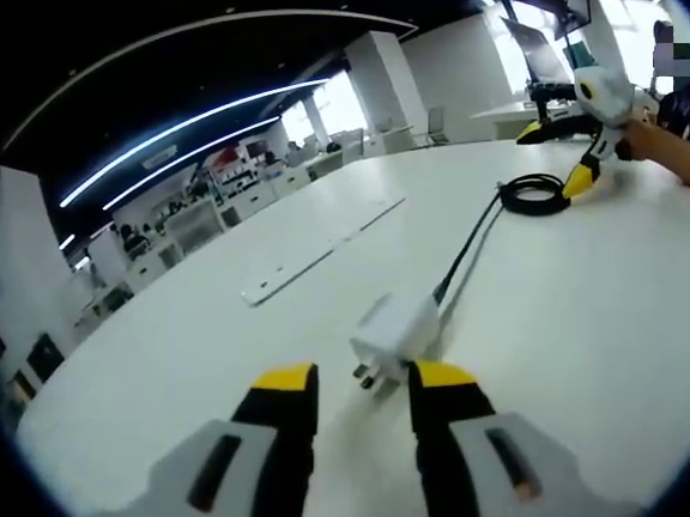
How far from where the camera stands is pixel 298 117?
5801 millimetres

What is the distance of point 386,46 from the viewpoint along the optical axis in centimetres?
314.4

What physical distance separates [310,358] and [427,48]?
5497 mm

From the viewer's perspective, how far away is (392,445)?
4.01 inches

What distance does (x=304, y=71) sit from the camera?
4.119m

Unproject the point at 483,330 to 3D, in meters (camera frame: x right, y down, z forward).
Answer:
(0.088, 0.048, 0.140)

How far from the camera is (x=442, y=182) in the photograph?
41.6 cm

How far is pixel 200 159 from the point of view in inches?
216.27

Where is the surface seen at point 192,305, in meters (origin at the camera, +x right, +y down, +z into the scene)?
(-0.251, 0.079, 0.355)

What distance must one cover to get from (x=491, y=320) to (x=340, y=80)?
235.28 inches

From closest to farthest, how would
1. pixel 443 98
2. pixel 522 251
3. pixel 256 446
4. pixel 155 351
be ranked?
pixel 256 446, pixel 522 251, pixel 155 351, pixel 443 98

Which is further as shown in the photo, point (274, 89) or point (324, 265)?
point (274, 89)

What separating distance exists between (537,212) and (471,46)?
16.310 ft

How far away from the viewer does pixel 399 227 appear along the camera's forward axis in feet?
1.049

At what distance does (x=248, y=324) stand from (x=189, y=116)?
5145 mm

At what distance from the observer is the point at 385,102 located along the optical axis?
362.0cm

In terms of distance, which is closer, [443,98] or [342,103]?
[443,98]

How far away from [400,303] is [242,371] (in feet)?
0.497

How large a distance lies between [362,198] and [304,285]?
27.7 centimetres

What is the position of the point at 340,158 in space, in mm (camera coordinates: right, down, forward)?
(-55, -1103, 2642)

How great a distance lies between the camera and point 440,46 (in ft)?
10.617

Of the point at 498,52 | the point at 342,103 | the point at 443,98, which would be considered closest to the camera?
the point at 498,52

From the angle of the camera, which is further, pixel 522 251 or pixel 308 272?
pixel 308 272
